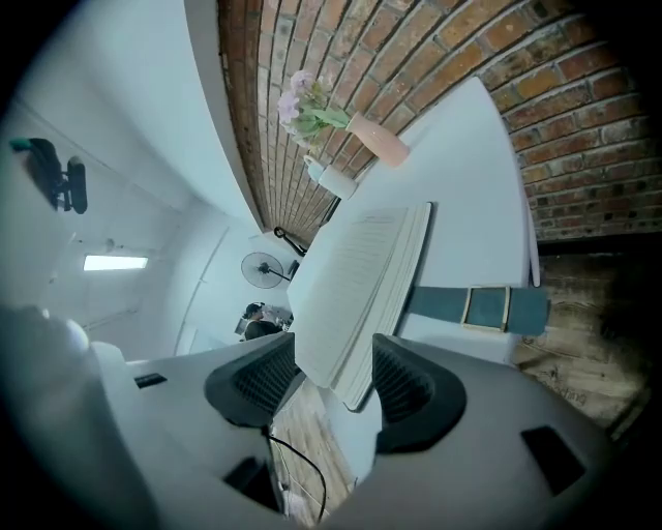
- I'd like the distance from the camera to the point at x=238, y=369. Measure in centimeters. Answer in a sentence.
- The point at x=238, y=369 is at a depth of 4.6cm.
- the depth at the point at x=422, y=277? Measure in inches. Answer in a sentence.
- Looking through the camera, the point at x=422, y=277 is about 4.9in away.
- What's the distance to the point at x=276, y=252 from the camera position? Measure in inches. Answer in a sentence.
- Seen from the camera, the point at x=276, y=252 lies at a depth of 121.0in.
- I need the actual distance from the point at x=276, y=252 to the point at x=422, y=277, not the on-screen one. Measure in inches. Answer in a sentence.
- In the real scene, the point at x=276, y=252 and the point at x=422, y=277 are separated by 125.3in, point to point.
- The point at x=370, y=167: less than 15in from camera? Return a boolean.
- False
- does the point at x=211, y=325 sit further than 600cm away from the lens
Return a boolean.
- False
